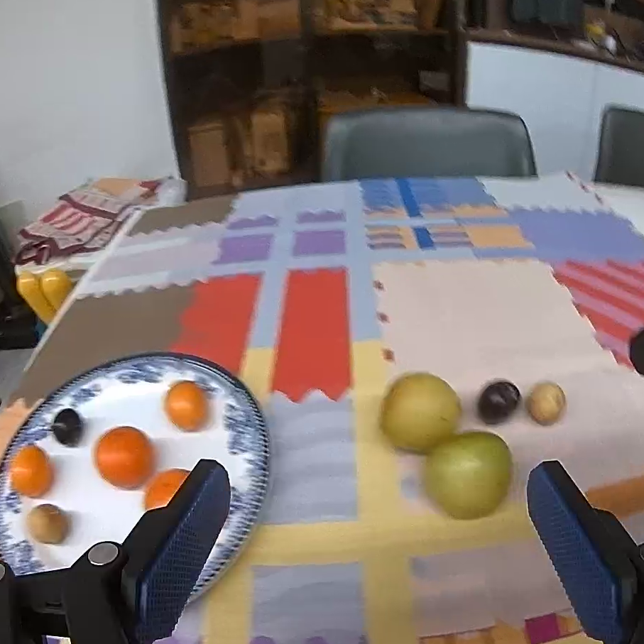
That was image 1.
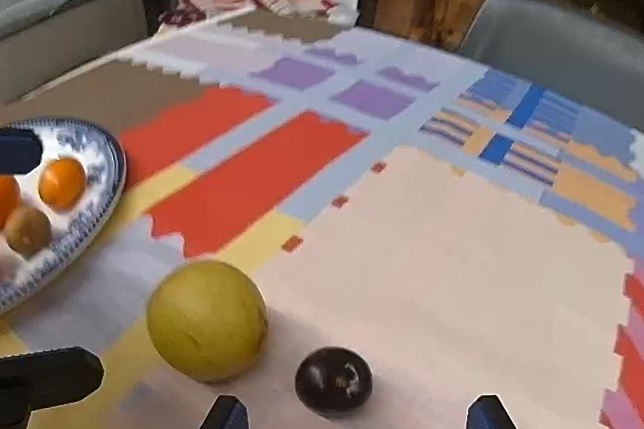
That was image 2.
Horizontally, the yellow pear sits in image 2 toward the left.
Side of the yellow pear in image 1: right.
